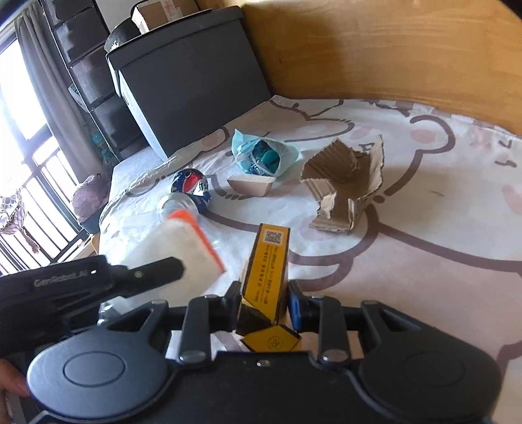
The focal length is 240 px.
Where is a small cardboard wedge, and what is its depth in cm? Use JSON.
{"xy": [251, 186], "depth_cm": 32.1}
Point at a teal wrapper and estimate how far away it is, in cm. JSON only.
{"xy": [264, 155], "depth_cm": 30.8}
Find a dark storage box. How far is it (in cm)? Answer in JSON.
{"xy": [189, 75], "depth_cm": 49.4}
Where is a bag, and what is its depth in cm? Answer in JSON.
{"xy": [176, 245], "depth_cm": 18.4}
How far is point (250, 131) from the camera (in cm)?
54.2
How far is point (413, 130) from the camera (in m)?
0.30
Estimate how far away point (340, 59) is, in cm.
39.4
